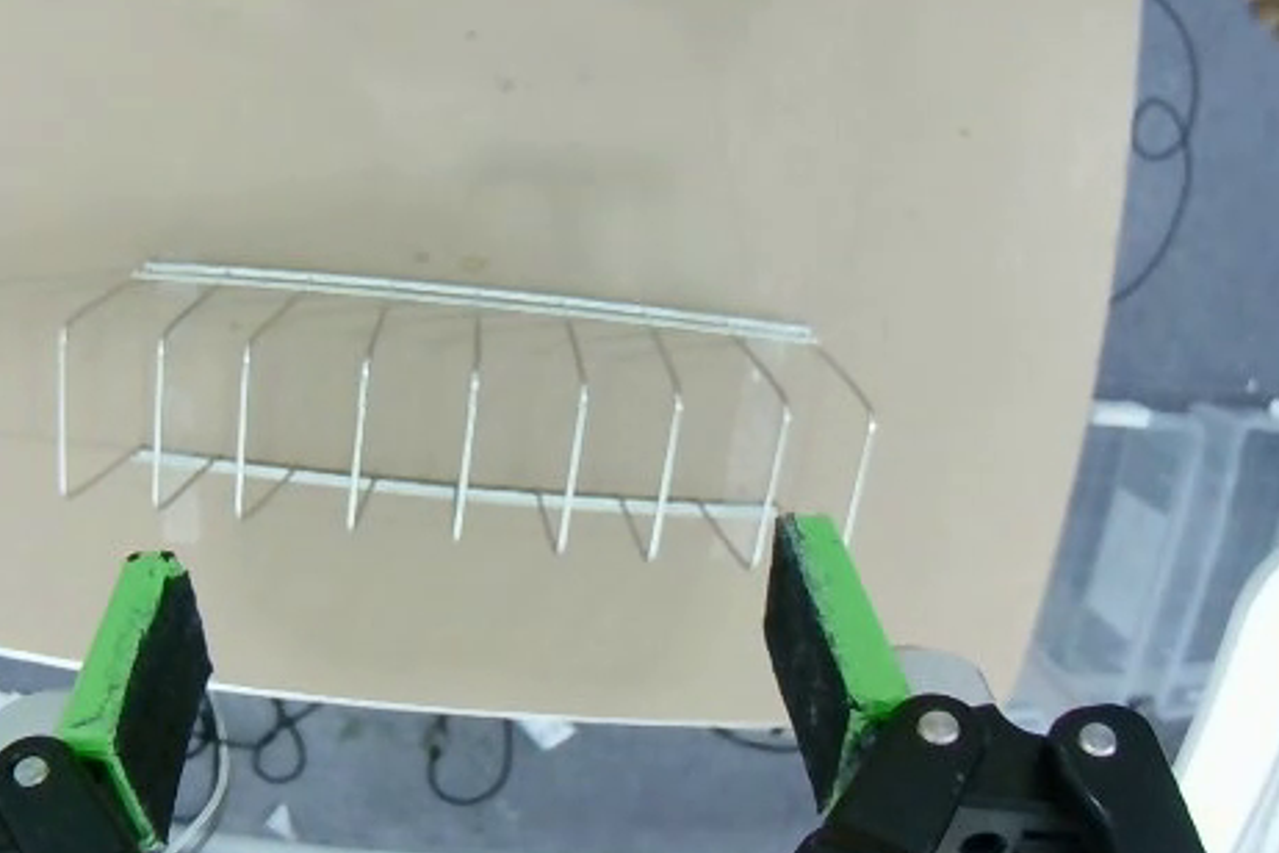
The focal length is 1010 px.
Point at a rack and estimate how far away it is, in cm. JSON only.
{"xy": [557, 408], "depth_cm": 44.8}
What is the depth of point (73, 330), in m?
0.44
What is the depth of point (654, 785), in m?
1.53
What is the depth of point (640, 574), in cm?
46.5
